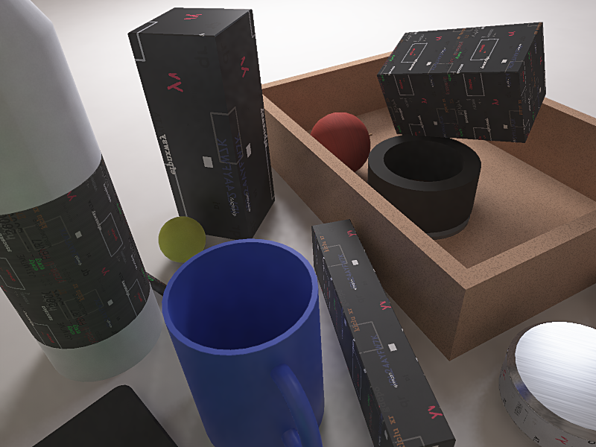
Q1. Q: distance between the ball at (181, 238) and the box at (208, 115)? Tell me briefly.
A1. They're about 111 millimetres apart.

Q2. How far into the scene is the spot at pixel (474, 191), counting from the camera? Tell me briefly.
A2. It's roughly 435 millimetres from the lens.

Q3. Tell me: the box at (208, 115) or the spot at pixel (384, 388), which is nearer the camera? Tell me briefly.
A3. The spot at pixel (384, 388) is nearer the lens.

Q4. Find the distance between the spot at pixel (267, 84) and the camera. Tell me briefly.
A4. Its depth is about 570 millimetres.

